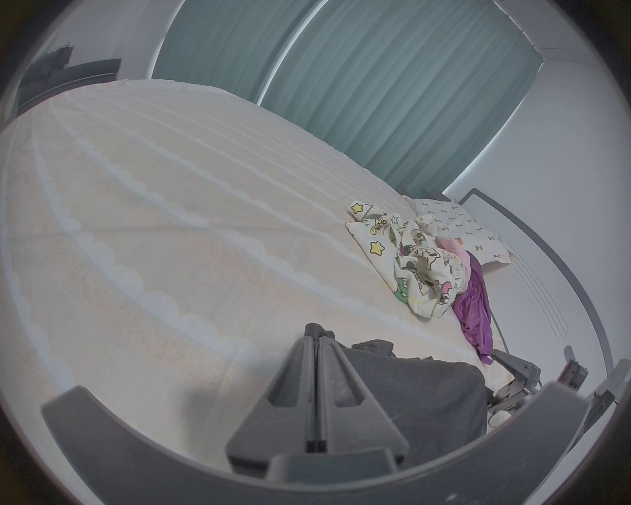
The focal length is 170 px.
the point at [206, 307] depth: 0.097 m.
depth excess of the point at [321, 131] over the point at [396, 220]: 0.789 m.
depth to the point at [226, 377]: 0.078 m.
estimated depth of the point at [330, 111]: 1.096 m.
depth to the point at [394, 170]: 1.315 m.
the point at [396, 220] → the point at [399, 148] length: 1.197 m.
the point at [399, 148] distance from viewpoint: 1.185 m.
